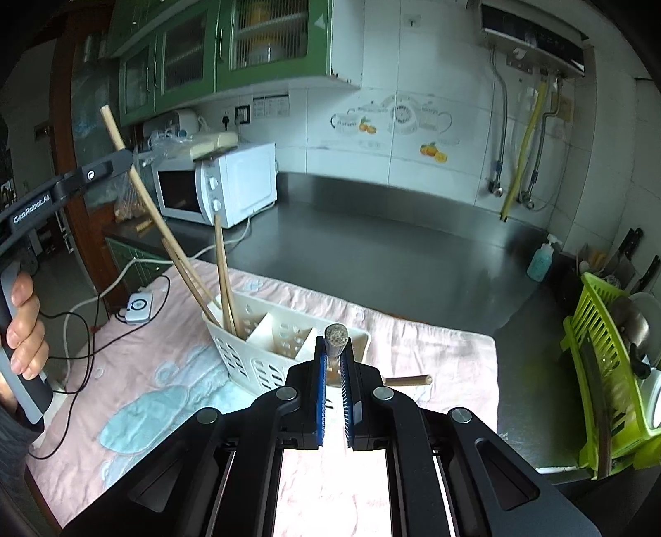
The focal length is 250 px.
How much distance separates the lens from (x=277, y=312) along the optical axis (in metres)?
0.303

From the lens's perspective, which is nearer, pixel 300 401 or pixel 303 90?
pixel 300 401

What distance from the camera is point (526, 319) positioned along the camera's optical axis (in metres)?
0.501

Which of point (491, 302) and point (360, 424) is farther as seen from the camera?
point (491, 302)

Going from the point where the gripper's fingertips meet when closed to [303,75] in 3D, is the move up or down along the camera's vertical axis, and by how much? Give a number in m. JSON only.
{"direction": "up", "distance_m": 0.539}

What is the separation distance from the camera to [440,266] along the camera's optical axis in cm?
67.3

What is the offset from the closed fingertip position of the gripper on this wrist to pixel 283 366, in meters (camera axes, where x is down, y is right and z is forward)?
(0.051, -0.048, 0.119)

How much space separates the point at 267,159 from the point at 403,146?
494mm

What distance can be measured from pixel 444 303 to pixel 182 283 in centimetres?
62.3

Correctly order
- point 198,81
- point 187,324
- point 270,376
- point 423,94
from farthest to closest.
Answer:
point 423,94
point 198,81
point 187,324
point 270,376

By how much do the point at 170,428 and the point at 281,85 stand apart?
2.983ft

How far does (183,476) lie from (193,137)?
106.2 cm

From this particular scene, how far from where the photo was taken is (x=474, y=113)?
0.601 m

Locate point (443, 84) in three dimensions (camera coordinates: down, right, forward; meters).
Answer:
(-0.647, 0.375, 0.583)

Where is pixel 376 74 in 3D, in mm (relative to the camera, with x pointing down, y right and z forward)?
(-706, 161, 644)

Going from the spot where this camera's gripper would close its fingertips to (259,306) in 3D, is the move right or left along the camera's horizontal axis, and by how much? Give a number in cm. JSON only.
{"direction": "left", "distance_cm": 8.9}

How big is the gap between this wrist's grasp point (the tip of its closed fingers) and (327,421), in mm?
231

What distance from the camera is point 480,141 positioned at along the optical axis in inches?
25.53

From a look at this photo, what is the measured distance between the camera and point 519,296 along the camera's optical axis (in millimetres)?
576

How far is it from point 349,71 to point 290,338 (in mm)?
737

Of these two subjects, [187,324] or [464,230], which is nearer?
[187,324]

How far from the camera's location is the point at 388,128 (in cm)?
75.2

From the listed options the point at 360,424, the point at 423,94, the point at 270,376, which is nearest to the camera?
the point at 360,424

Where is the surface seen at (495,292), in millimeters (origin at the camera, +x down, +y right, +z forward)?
(30, 451, 586)

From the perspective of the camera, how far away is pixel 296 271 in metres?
0.623

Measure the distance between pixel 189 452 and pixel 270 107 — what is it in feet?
3.611

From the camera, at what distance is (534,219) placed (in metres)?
0.692
